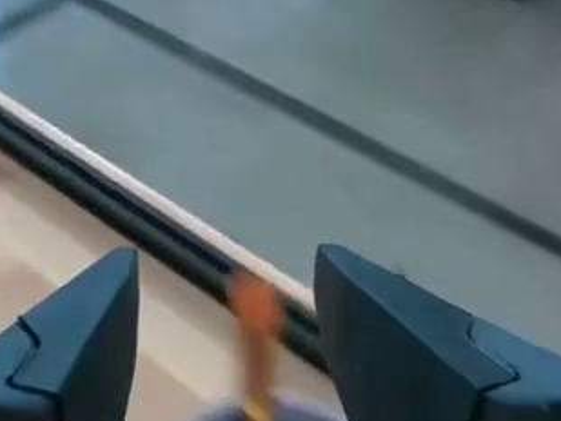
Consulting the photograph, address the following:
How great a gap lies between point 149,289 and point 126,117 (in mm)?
1325

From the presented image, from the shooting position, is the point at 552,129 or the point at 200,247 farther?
the point at 552,129

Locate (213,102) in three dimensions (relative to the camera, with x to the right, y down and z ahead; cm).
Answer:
(-19.8, -31.3, 168.7)

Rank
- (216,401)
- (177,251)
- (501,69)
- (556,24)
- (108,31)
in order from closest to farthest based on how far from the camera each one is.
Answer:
(216,401), (177,251), (108,31), (501,69), (556,24)

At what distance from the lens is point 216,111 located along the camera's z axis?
1668 millimetres

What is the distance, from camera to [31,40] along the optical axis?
1.70 meters

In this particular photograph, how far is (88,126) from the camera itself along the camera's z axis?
5.028 ft

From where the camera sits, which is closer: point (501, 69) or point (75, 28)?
point (75, 28)

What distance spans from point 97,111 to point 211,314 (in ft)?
4.45

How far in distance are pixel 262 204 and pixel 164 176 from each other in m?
0.26

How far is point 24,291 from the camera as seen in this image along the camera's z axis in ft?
1.07

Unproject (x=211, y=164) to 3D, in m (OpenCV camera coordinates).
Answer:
(-0.186, -0.122, 1.541)

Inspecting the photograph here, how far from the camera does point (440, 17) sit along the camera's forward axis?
2198 millimetres

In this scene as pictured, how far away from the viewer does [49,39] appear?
172.5cm

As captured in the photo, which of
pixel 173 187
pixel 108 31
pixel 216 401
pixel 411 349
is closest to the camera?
pixel 411 349

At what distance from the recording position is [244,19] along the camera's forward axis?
197.2 centimetres

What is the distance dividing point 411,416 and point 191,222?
300 millimetres

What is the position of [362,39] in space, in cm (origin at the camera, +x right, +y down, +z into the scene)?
(26.7, -58.1, 202.9)

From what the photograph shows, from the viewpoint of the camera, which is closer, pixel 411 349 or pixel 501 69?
pixel 411 349

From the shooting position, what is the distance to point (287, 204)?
1.51 metres

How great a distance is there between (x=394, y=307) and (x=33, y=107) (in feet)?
5.37

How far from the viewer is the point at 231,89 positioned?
1736mm

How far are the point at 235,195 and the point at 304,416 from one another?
131.5 centimetres
